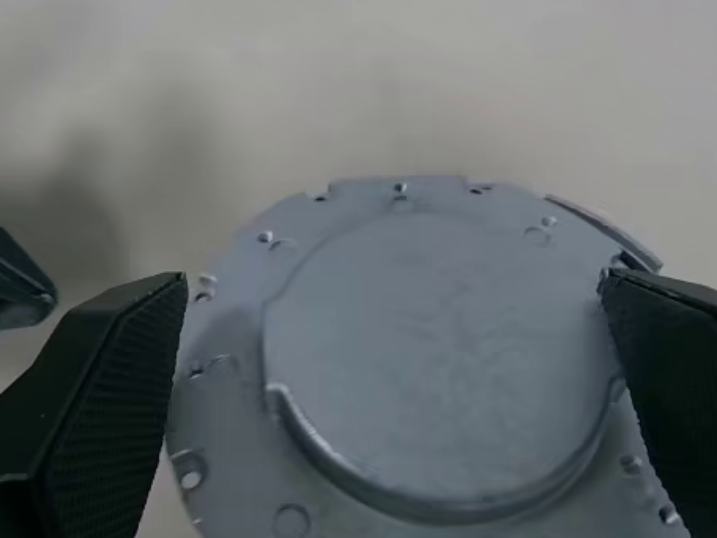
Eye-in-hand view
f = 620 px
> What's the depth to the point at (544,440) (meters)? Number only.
0.088
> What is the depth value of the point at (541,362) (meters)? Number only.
0.095
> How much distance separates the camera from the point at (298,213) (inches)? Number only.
4.6
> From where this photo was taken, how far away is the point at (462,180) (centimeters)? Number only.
12.2
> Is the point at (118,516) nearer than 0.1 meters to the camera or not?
yes
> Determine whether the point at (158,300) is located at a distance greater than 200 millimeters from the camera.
no
